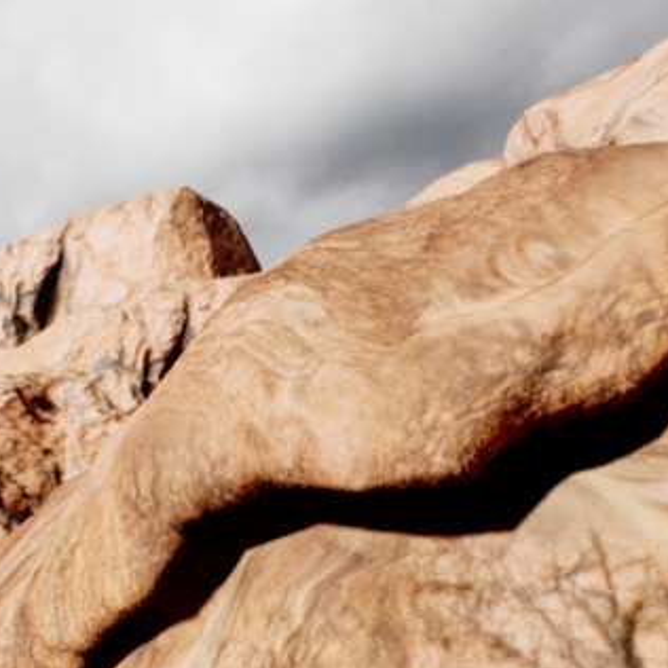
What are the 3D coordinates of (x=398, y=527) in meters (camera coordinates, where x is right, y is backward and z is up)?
(0.75, -8.01, -2.35)

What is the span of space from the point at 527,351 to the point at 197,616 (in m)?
5.24

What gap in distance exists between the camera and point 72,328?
51.6 metres

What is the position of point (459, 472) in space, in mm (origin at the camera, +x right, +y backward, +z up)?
(1252, -6919, -1439)

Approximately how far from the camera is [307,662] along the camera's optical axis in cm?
692

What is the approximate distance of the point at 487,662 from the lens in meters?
6.84

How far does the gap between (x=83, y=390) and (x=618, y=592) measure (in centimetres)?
4248

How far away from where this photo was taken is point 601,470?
7.75 metres

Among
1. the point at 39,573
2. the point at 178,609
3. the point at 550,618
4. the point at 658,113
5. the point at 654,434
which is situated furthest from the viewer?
the point at 658,113

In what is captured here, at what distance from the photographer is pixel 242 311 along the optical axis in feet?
29.0

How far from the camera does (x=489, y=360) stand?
278 inches

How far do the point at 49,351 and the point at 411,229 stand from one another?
152 ft

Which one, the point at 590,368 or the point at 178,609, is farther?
the point at 178,609

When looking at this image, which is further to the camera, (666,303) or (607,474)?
(607,474)

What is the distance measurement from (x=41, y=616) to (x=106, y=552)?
1621mm

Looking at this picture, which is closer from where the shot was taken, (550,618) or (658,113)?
(550,618)

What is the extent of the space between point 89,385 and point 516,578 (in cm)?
4192

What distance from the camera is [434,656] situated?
269 inches

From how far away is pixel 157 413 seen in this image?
27.7 ft

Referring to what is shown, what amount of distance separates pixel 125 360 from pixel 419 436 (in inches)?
1661

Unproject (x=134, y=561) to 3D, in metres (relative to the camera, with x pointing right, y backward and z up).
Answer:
(-2.47, -7.87, -2.81)

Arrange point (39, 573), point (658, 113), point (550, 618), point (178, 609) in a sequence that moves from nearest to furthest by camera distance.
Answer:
point (550, 618), point (178, 609), point (39, 573), point (658, 113)

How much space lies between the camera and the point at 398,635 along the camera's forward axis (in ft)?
22.8
